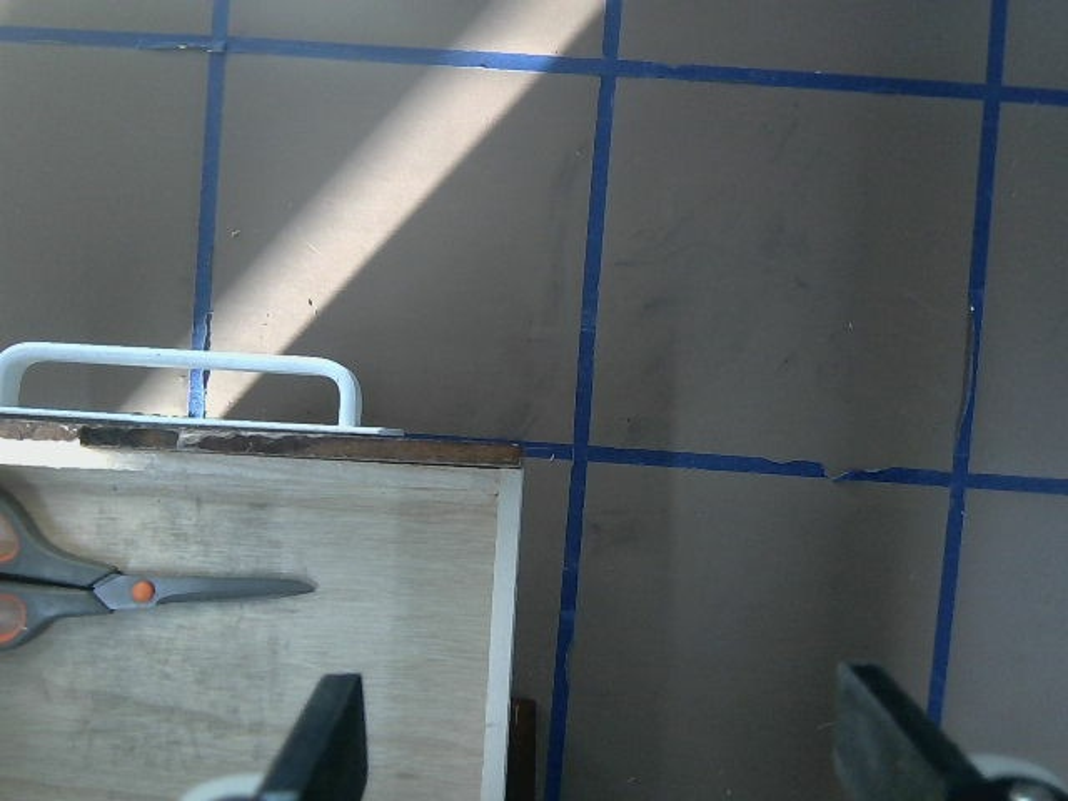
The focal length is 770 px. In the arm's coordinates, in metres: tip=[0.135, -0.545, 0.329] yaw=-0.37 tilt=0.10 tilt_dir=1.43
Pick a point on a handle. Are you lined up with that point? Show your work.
Handle: pixel (20, 357)
Spot straight below the gripper: (571, 497)
Error right in the image ≈ -0.259 m
Error up in the image ≈ 0.085 m
Image right, in the arm's axes = (cos(yaw), sin(yaw)) = (cos(-0.37), sin(-0.37)) = (0.932, -0.362)
Image up, in the arm's axes = (-sin(yaw), cos(yaw)) = (0.362, 0.932)
Move = error right × image right + error up × image up = -0.259 × (0.932, -0.362) + 0.085 × (0.362, 0.932) = (-0.211, 0.173) m
Target = tip + move = (0.135, -0.545) + (-0.211, 0.173) = (-0.076, -0.372) m
Distance to move = √((-0.211)² + 0.173²) = 0.273 m
Lined up (within 0.02 m)? 0.273 ≥ 0.02, so no
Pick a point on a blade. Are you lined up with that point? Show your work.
Blade: pixel (120, 591)
Spot straight below the gripper: (571, 497)
Error right in the image ≈ -0.218 m
Error up in the image ≈ -0.027 m
Image right, in the arm's axes = (cos(yaw), sin(yaw)) = (cos(-0.37), sin(-0.37)) = (0.932, -0.362)
Image up, in the arm's axes = (-sin(yaw), cos(yaw)) = (0.362, 0.932)
Move = error right × image right + error up × image up = -0.218 × (0.932, -0.362) + (-0.027) × (0.362, 0.932) = (-0.213, 0.054) m
Target = tip + move = (0.135, -0.545) + (-0.213, 0.054) = (-0.078, -0.491) m
Distance to move = √((-0.213)² + 0.054²) = 0.220 m
Lined up (within 0.02 m)? 0.220 ≥ 0.02, so no
